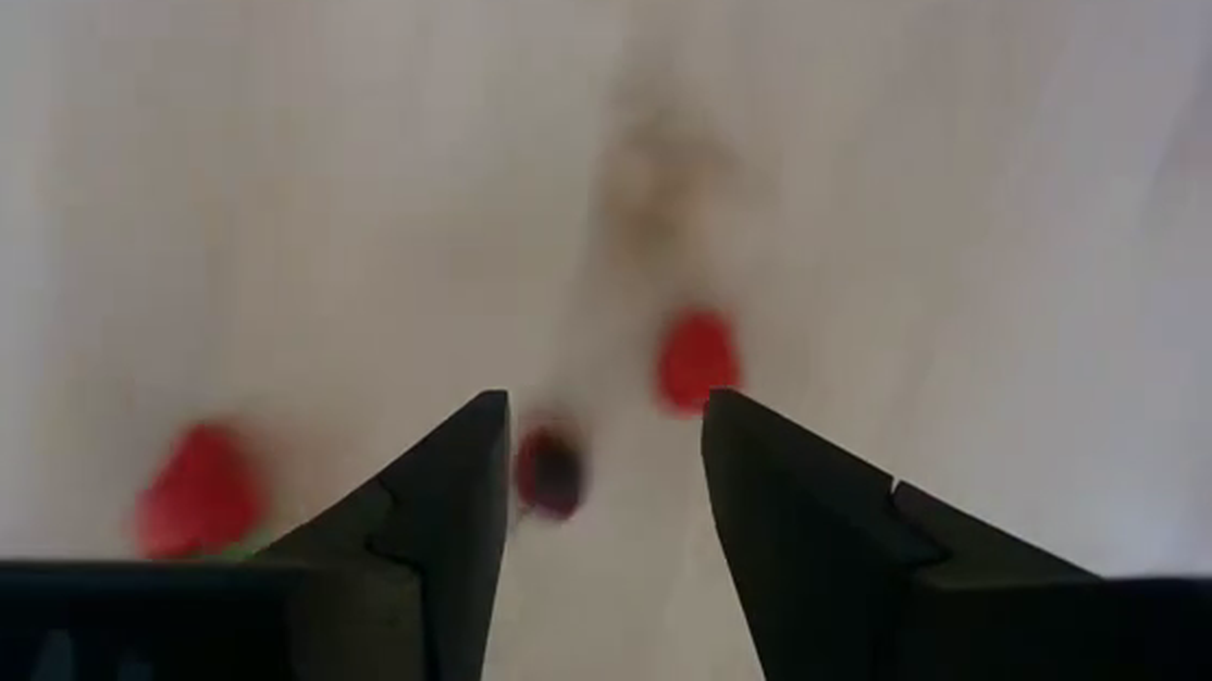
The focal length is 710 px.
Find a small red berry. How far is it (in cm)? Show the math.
Pixel: (697, 360)
Edge pixels: (698, 310), (698, 414)
Size in the image = 414 - 310 = 104 px
True size ≈ 3.1 cm
Distance = focal length × true size / size in the image = 710 × 3.1 / 104 = 21.2 cm
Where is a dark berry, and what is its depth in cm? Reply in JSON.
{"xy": [551, 468], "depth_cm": 21.0}
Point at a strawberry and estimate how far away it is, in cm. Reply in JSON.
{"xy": [196, 490], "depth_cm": 20.7}
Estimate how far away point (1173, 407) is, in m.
0.203
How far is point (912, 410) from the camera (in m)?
0.204
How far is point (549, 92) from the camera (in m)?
0.183
